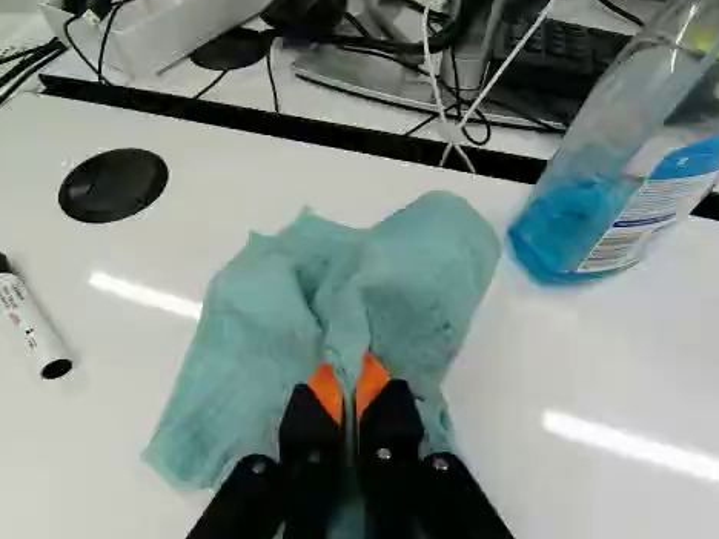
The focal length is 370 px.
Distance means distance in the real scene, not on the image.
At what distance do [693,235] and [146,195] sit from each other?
421mm

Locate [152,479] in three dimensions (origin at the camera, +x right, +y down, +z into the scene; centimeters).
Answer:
(-10.8, 10.9, 17.5)

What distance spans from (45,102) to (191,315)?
0.32 metres

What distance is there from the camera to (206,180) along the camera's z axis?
1.006 ft

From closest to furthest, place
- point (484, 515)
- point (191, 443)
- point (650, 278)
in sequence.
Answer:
point (484, 515) → point (191, 443) → point (650, 278)

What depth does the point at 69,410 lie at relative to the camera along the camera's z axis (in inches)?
7.69

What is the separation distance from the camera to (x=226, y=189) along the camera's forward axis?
0.30 meters

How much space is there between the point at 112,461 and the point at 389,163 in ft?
0.94

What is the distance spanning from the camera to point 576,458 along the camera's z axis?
0.19m

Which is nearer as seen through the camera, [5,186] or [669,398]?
[669,398]

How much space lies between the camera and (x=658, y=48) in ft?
0.53

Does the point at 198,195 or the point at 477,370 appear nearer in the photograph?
the point at 477,370

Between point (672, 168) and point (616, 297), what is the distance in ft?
0.34

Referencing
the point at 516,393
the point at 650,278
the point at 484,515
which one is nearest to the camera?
the point at 484,515

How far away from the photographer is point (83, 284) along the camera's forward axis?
246mm

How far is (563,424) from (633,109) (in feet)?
0.52

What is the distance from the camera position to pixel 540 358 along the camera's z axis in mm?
223

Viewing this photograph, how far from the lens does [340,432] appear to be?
0.12 metres

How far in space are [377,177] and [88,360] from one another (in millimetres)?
244

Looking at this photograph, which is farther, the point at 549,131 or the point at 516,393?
the point at 549,131

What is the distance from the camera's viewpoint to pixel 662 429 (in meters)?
0.20

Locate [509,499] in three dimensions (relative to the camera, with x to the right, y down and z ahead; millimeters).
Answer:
(76, 116, 176)

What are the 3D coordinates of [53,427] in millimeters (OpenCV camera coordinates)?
(-173, 89, 189)
